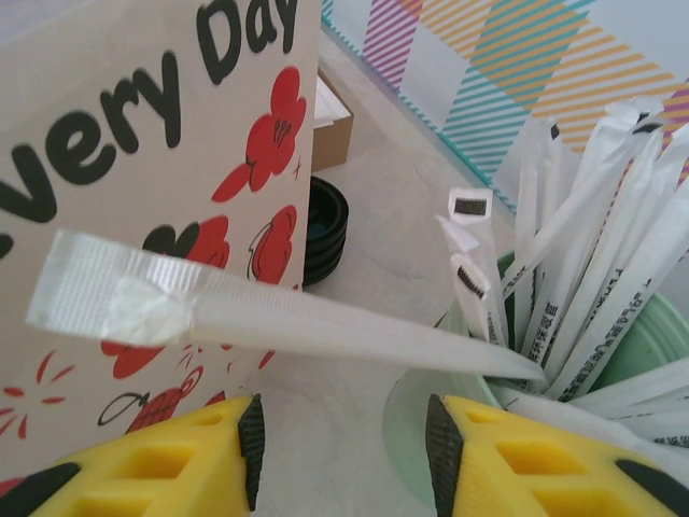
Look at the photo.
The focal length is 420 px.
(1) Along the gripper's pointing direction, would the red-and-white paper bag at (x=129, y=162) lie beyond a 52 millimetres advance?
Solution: No.
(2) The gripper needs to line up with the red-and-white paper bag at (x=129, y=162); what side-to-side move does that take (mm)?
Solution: Left: 47 millimetres.
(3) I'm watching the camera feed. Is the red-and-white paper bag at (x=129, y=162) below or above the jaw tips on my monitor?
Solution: Above.
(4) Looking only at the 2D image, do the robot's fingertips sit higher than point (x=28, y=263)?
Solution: No.
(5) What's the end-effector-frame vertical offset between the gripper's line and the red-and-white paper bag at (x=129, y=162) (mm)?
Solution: Up: 51 millimetres.
